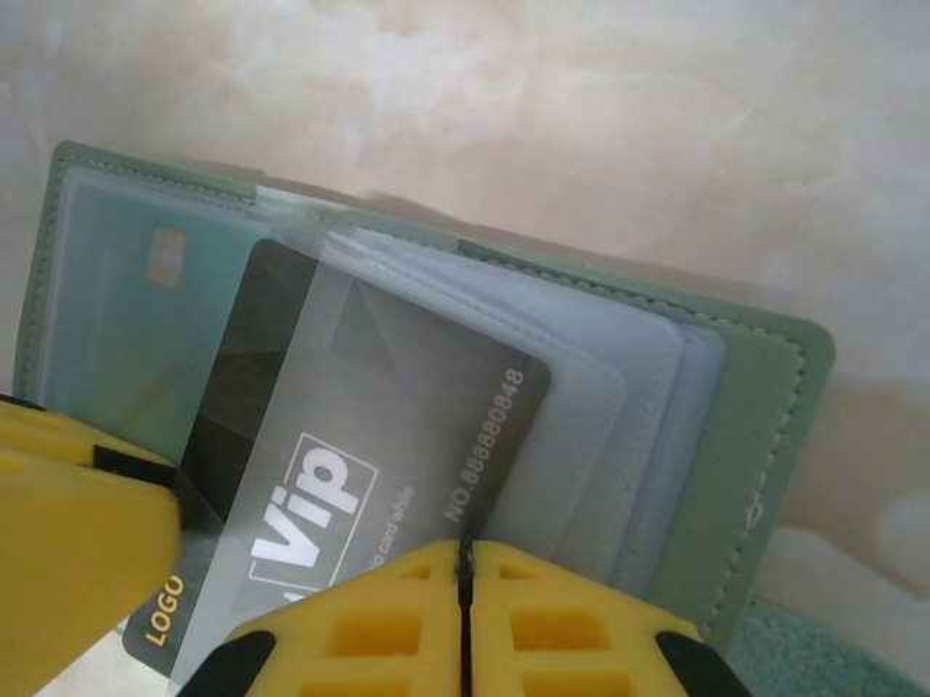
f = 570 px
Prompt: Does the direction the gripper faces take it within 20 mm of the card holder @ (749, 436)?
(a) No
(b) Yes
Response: (a)

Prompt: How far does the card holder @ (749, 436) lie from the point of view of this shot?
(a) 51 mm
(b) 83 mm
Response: (b)

